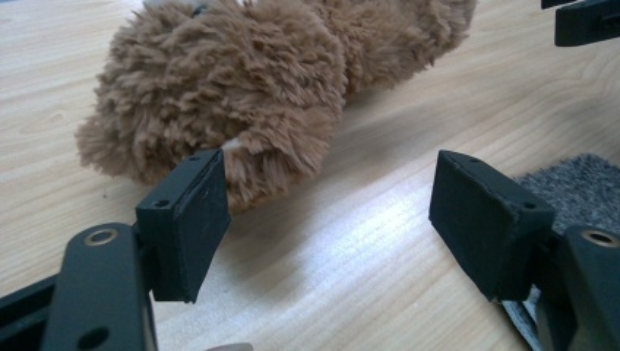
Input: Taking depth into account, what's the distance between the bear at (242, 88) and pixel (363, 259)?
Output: 12.2 centimeters.
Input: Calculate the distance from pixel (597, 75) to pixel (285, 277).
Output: 37.6 centimeters.
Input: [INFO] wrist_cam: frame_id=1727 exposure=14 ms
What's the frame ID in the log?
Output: The frame ID is 1727.
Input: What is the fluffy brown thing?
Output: Toy
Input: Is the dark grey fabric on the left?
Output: No, it's on the right.
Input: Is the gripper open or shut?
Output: Open
